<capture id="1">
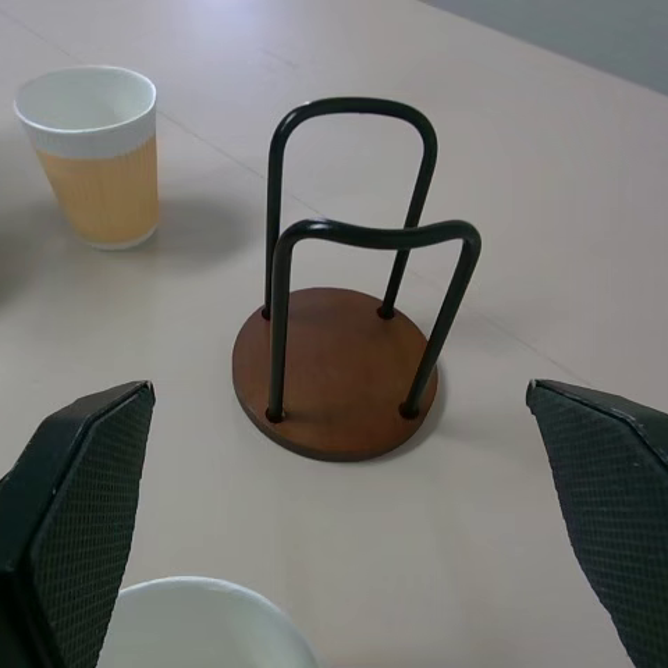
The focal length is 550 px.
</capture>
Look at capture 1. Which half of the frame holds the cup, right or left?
left
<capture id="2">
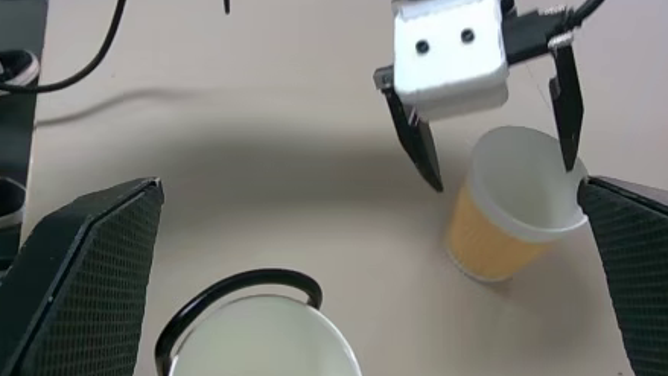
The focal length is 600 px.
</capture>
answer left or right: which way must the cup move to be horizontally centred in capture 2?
left
